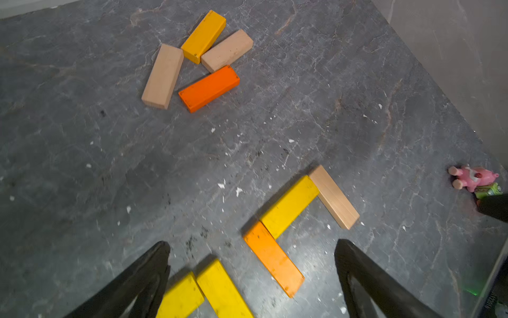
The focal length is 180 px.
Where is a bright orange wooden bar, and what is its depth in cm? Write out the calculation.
Position in the image: (209, 88)
Edges: (184, 103), (235, 72)
Apparent size = sqrt((235 - 184)**2 + (103 - 72)**2) = 60 px
Real size ~ 9.0 cm
Distance from the camera = focal length * real size / apparent size = 180 * 9.0 / 60 = 27.0 cm
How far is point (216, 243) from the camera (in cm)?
22.2
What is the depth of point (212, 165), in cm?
24.5
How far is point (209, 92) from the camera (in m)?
0.258
